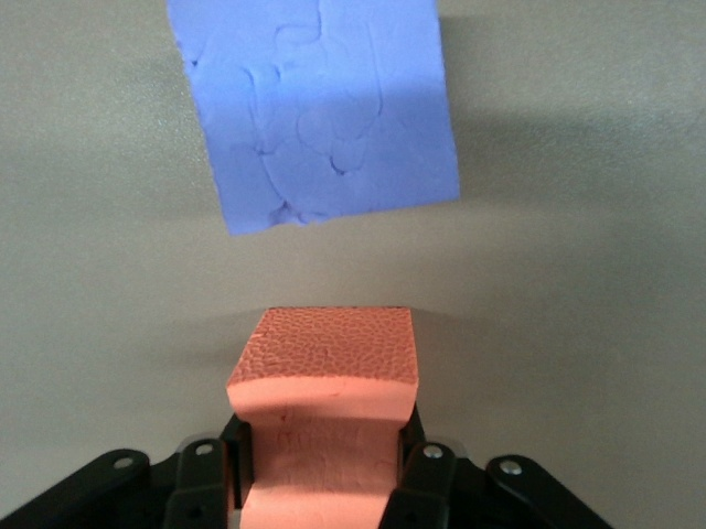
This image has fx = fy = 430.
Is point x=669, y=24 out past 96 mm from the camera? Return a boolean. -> true
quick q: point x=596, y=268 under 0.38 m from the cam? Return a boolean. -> true
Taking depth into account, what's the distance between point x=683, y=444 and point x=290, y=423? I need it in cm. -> 18.2 cm
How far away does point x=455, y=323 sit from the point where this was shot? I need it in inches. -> 7.1 in
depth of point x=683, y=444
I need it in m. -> 0.193 m
